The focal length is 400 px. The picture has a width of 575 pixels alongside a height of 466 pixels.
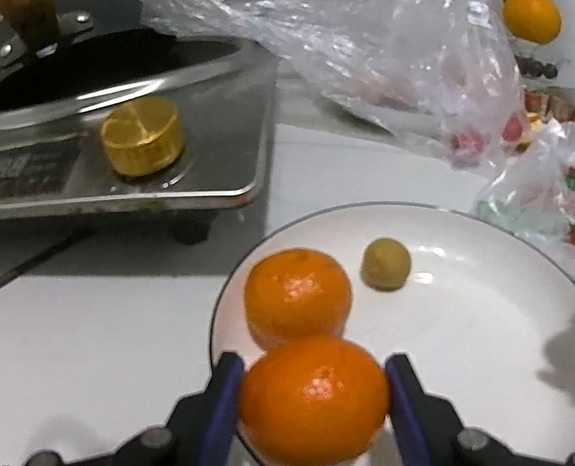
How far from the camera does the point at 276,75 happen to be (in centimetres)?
29.4

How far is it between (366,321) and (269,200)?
5.29 inches

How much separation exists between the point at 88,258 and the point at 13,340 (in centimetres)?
7.6

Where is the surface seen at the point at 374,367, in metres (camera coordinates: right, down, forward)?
(0.025, 0.038, 0.106)

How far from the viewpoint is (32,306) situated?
198 mm

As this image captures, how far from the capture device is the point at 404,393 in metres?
0.093

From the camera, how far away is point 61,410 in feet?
0.475

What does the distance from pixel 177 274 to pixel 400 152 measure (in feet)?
0.804

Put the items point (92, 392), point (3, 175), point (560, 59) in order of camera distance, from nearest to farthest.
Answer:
1. point (92, 392)
2. point (3, 175)
3. point (560, 59)

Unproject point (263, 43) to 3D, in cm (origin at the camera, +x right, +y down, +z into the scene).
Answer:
(-2.5, -18.0, 34.1)

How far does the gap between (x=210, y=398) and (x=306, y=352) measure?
29mm

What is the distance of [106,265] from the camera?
228mm

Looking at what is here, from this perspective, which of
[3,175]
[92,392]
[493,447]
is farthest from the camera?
[3,175]

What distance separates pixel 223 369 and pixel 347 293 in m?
0.068

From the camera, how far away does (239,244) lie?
24.5cm

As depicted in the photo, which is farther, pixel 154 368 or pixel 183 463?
pixel 154 368

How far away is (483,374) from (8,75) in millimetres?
419

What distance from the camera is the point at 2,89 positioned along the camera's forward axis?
0.264 m

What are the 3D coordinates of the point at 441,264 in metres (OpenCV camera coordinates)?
(0.085, 0.016, 0.206)

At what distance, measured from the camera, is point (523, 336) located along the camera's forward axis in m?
0.167

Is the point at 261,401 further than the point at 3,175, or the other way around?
the point at 3,175

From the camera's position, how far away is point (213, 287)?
0.213m

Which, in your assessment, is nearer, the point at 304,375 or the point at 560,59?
the point at 304,375
